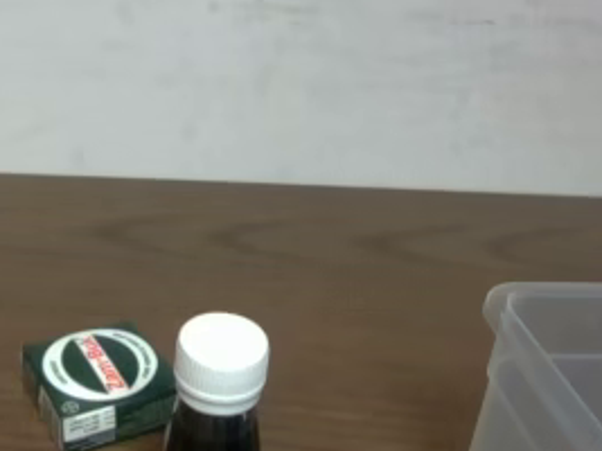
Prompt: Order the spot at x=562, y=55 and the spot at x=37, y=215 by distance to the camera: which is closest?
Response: the spot at x=37, y=215

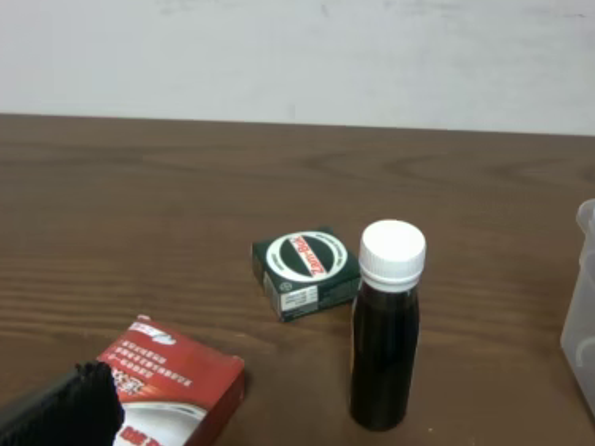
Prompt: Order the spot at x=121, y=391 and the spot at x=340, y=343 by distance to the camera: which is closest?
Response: the spot at x=121, y=391

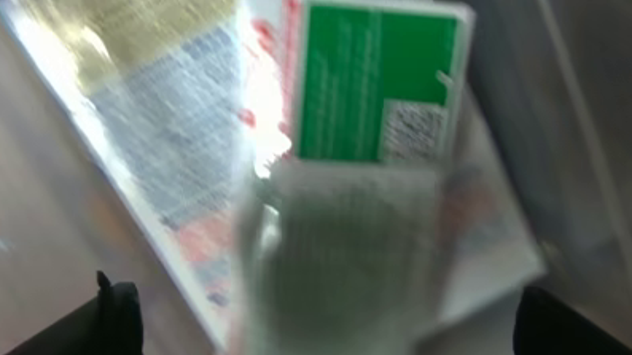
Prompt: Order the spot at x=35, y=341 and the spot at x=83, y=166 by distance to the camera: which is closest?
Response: the spot at x=35, y=341

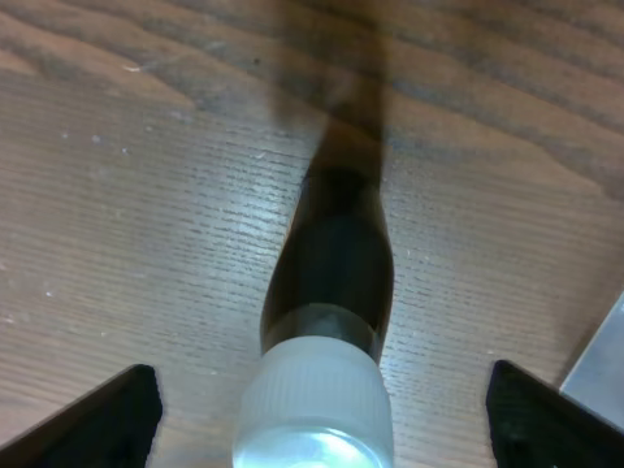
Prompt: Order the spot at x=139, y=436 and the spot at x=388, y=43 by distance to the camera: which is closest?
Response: the spot at x=139, y=436

